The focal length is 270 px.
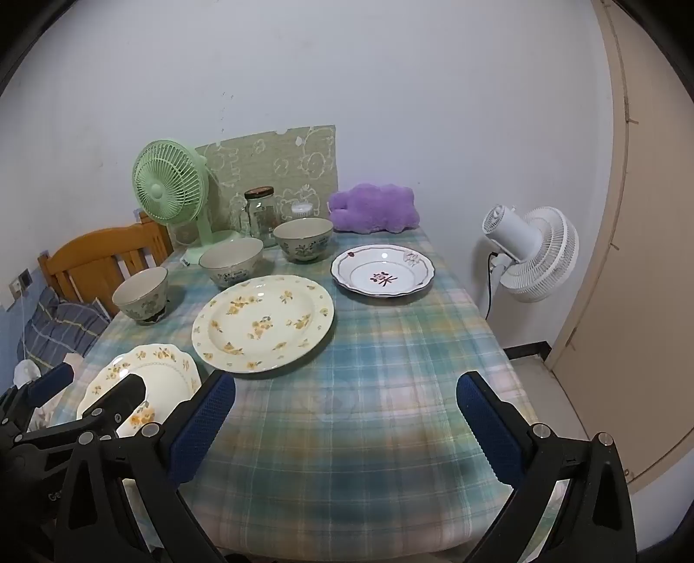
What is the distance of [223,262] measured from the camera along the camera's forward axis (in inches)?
19.00

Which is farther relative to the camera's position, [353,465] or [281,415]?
[281,415]

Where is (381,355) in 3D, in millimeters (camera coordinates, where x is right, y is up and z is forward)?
(45, -74, 326)

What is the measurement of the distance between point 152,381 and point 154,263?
64.6cm

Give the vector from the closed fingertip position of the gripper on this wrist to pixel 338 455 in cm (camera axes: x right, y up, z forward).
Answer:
(-0.7, -11.5, 9.3)

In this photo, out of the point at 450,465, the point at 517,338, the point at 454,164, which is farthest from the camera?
the point at 517,338

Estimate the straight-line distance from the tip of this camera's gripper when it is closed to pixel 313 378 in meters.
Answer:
0.19

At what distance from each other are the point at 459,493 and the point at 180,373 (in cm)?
33.8

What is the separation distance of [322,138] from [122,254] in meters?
0.78

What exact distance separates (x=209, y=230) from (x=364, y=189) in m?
0.41

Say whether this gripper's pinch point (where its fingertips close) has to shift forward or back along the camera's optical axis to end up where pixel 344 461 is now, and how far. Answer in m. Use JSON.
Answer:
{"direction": "forward", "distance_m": 0.087}

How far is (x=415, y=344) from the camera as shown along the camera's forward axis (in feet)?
1.11

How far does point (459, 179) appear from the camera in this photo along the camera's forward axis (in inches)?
26.14

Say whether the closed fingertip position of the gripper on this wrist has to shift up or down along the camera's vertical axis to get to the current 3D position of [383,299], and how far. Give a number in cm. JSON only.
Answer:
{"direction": "up", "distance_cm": 3.2}

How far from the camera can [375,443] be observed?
23.1cm

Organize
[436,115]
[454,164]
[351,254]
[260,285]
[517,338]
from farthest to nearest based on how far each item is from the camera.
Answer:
[517,338], [454,164], [436,115], [351,254], [260,285]

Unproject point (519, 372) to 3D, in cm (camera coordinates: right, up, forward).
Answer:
(85.3, -37.4, 107.1)

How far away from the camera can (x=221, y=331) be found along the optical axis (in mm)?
353

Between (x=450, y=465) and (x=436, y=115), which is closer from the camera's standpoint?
(x=450, y=465)

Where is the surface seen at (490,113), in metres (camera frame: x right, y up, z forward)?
(0.410, 0.517, 0.539)

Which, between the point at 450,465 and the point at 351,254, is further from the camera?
the point at 351,254

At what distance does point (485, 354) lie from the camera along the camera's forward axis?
309 mm

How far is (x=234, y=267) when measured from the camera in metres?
0.41

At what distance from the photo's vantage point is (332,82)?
20.08 inches

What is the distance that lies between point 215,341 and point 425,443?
0.28 meters

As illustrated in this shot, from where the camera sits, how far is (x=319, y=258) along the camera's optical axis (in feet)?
1.81

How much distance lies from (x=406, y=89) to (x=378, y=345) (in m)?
0.63
